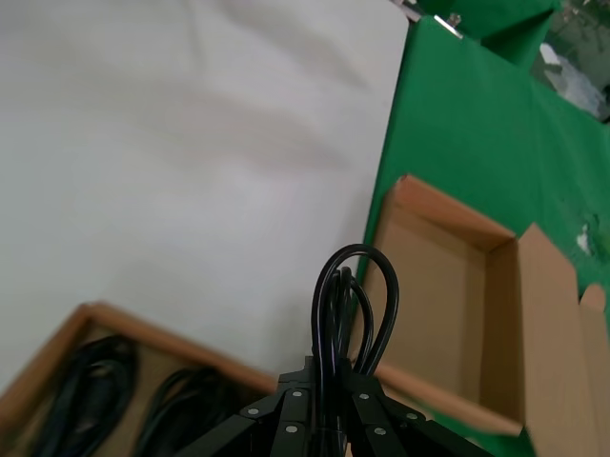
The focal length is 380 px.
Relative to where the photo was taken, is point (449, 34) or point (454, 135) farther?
point (449, 34)

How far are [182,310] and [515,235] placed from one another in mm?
426

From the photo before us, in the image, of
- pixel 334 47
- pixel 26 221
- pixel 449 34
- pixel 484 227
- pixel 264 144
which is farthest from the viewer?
pixel 449 34

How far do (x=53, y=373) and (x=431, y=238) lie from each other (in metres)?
0.434

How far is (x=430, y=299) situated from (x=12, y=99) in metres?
0.495

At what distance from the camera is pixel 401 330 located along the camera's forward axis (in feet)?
1.376

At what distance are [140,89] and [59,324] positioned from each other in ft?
0.891

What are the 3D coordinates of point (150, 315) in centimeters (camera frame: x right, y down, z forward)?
(-13.5, 7.3, 32.1)

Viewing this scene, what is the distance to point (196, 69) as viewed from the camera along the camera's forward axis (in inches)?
18.61

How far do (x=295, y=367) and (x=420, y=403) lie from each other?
0.136 metres

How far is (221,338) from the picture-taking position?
0.336m

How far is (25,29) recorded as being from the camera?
398 millimetres

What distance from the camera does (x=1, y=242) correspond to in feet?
0.983

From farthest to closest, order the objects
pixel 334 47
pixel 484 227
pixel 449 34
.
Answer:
1. pixel 449 34
2. pixel 334 47
3. pixel 484 227

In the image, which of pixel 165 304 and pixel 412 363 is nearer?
pixel 165 304

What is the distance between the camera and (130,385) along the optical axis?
11.03 inches

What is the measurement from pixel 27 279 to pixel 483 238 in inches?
20.25

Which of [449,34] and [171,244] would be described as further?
[449,34]

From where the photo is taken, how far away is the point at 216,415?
26.9cm

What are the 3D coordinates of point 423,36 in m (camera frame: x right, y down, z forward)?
(0.236, -0.395, 0.751)

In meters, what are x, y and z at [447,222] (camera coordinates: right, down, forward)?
(0.192, -0.012, 0.509)

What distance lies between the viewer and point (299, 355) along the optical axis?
35.8 cm

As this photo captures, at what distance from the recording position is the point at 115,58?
430mm
